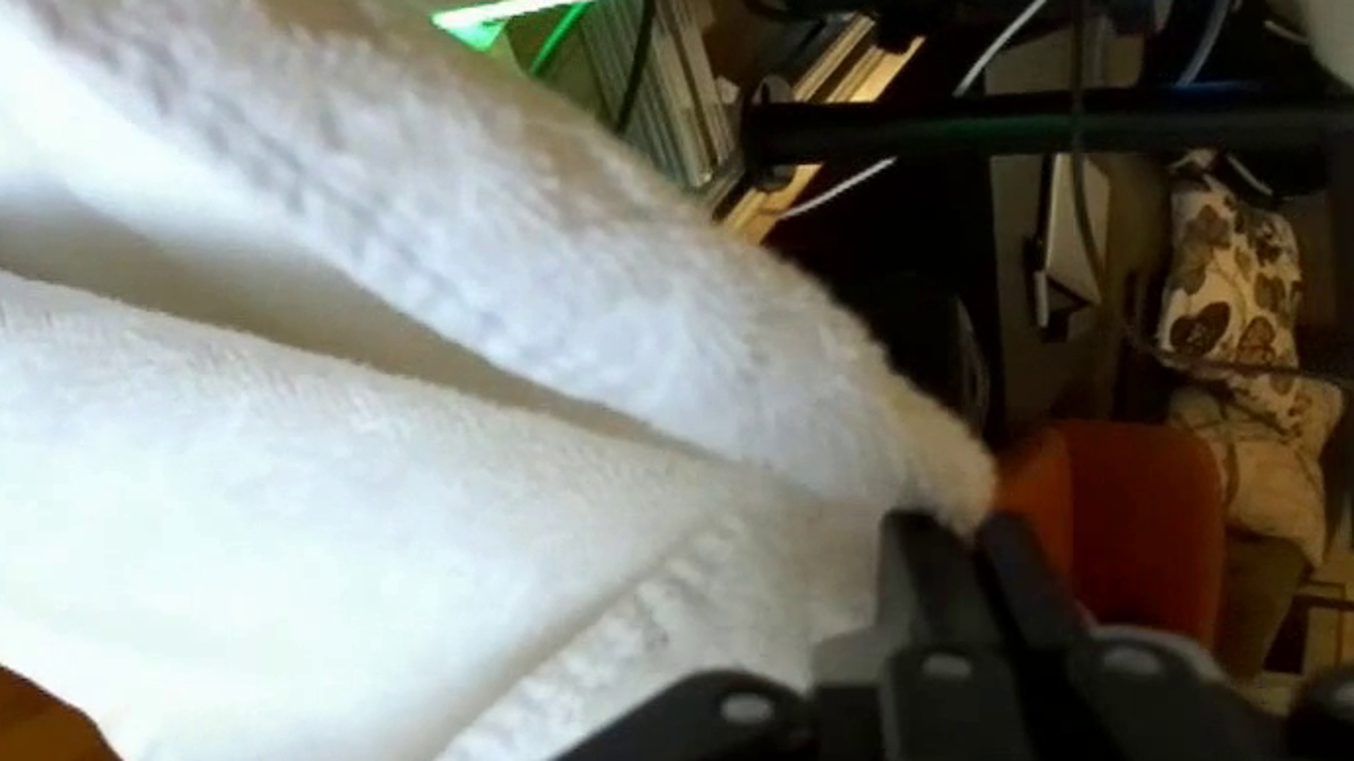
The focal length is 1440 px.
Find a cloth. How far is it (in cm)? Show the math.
Pixel: (1258, 414)
Opposite edges: (1230, 191), (1272, 535)
Apparent size = √((1272 − 1230)² + (535 − 191)²) = 347 px
Actual size ≈ 86.1 cm
Distance = focal length × actual size / apparent size = 1440 × 86.1 / 347 = 357.3 cm
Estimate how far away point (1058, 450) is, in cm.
253.8
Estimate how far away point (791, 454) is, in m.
0.167
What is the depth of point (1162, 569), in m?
2.548
